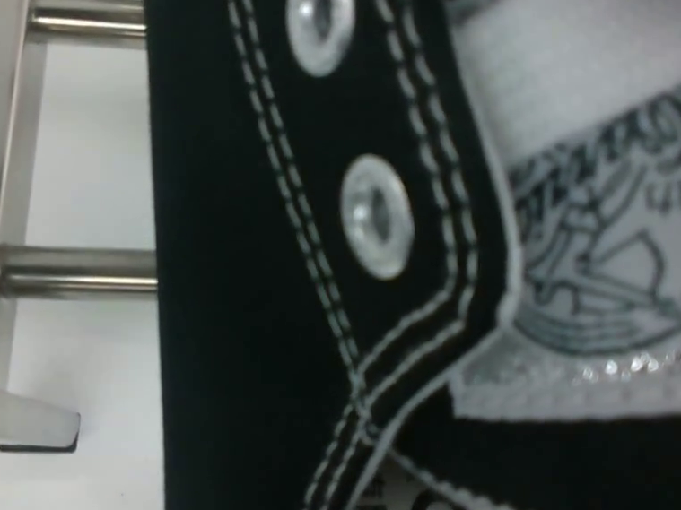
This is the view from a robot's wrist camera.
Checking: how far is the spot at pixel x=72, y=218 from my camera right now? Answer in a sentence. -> The spot at pixel x=72, y=218 appears at a camera distance of 25.5 cm.
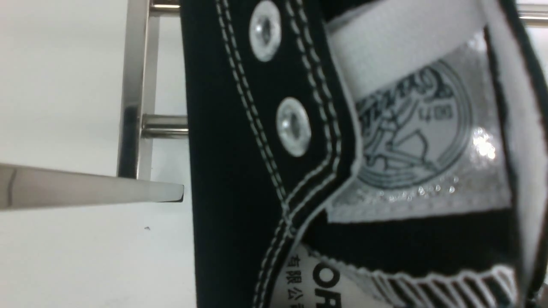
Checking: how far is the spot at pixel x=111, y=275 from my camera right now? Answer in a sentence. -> The spot at pixel x=111, y=275 appears at a camera distance of 24.5 cm.
